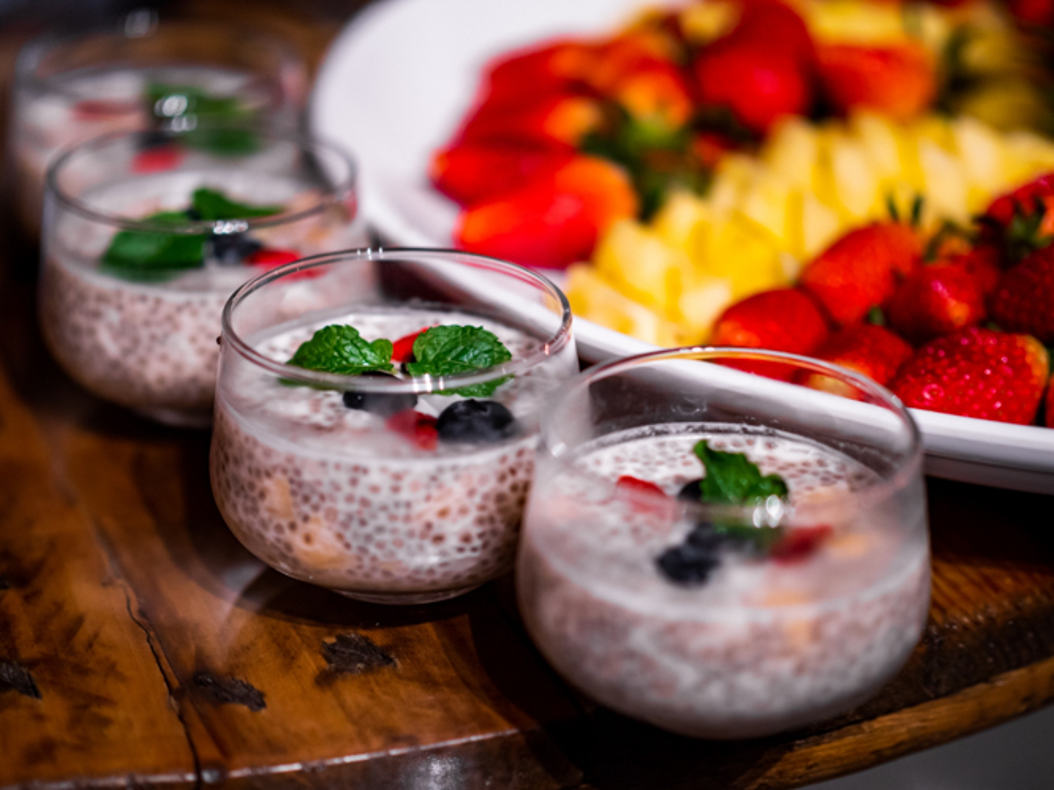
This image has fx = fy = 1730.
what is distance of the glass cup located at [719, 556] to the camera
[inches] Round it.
approx. 13in
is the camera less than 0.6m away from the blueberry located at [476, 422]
yes
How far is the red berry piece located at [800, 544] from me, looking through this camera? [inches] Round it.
approx. 13in
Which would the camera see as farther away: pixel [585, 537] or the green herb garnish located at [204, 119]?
the green herb garnish located at [204, 119]
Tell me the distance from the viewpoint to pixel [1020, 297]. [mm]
approx. 436mm
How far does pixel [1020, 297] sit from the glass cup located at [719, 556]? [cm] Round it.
approx. 16cm
